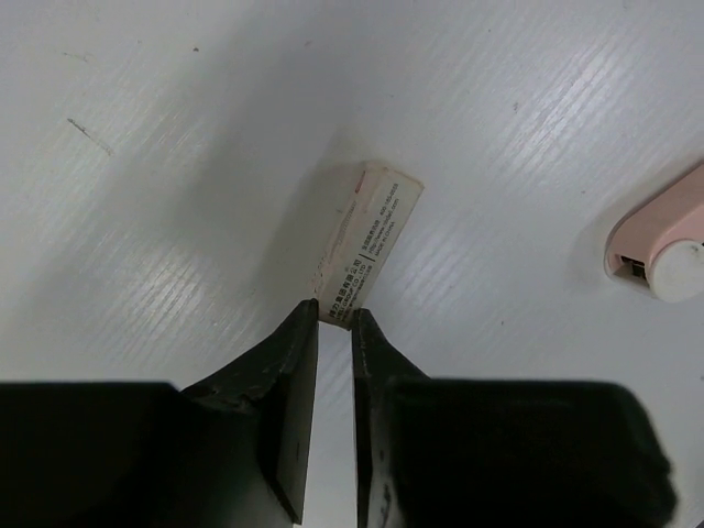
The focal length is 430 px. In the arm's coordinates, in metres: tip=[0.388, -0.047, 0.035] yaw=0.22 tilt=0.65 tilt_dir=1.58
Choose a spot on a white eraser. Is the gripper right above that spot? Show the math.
White eraser: pixel (382, 202)
Where the gripper would land: (334, 316)
Gap right in the picture: about 0.014 m
Gap up in the picture: about 0.039 m
Picture right, in the arm's axes = (cos(yaw), sin(yaw)) = (cos(0.22), sin(0.22)) = (0.976, 0.218)
Picture up, in the arm's axes = (-sin(yaw), cos(yaw)) = (-0.218, 0.976)
Move = gap right * picture right + gap up * picture up = 0.014 * (0.976, 0.218) + 0.039 * (-0.218, 0.976) = (0.005, 0.041) m
Goal = tip + move = (0.388, -0.047) + (0.005, 0.041) = (0.393, -0.006) m
Length of the move = sqrt(0.005^2 + 0.041^2) = 0.041 m
Lined up (within 0.02 m)? 0.041 >= 0.02, so no
